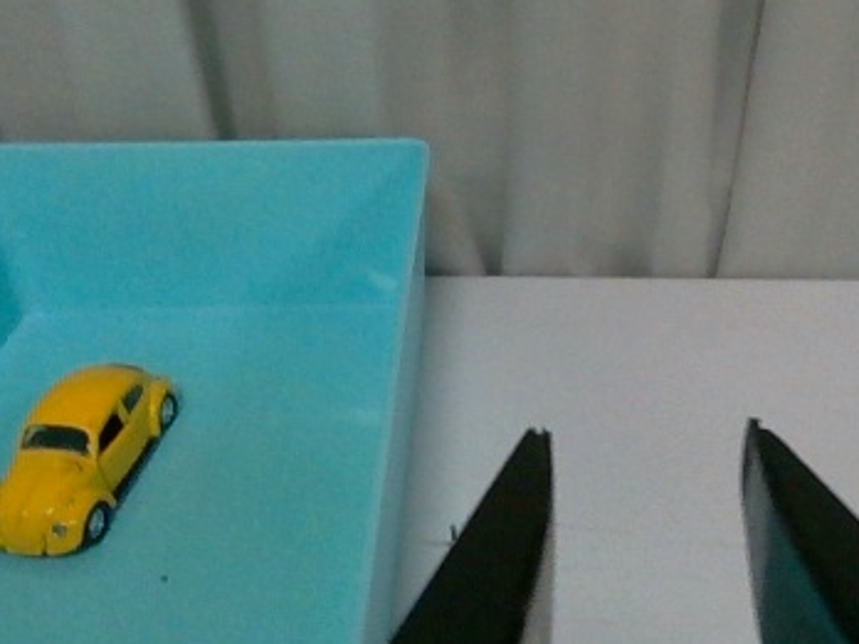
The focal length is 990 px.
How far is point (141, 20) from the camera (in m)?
0.49
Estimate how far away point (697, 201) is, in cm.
56.7
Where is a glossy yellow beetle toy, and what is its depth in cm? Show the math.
Pixel: (77, 460)
Edges: (19, 554), (130, 367)
Apparent size = sqrt((130 - 19)**2 + (554 - 367)**2) = 217 px
Physical size ~ 9.0 cm
Depth = focal length * physical size / apparent size = 990 * 9.0 / 217 = 41.1 cm
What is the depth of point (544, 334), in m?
0.54
